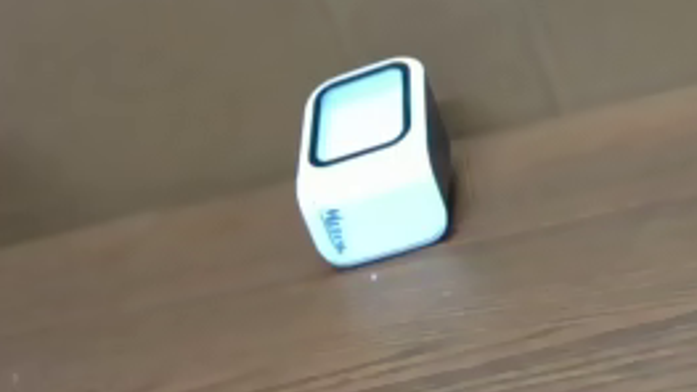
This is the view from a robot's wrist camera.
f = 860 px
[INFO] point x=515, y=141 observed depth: 24.6 inches
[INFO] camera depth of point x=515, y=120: 25.6 inches
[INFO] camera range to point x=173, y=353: 22.1 inches
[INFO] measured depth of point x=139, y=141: 31.6 inches
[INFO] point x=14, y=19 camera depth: 30.7 inches
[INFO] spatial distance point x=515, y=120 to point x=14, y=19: 17.5 inches
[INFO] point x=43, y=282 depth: 30.8 inches
